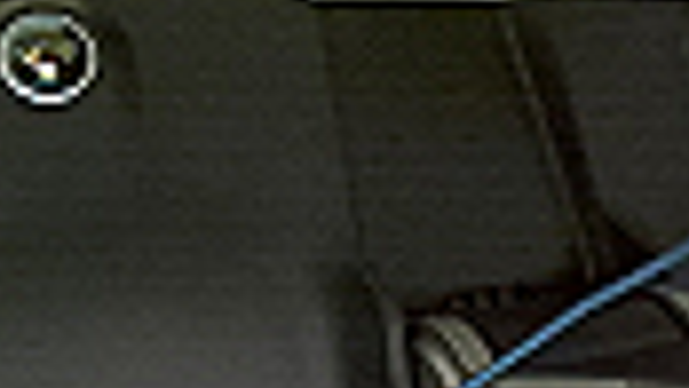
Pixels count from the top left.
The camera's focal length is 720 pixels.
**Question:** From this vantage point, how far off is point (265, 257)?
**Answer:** Estimated at 43.9 cm.

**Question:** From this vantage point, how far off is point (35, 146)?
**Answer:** Estimated at 42.5 cm.

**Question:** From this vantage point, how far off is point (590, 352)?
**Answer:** Estimated at 36.6 cm.

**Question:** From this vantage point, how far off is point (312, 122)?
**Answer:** Estimated at 46.7 cm.

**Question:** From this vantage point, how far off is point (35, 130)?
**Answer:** Estimated at 42.6 cm.

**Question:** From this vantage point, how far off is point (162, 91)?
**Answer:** Estimated at 45.1 cm.

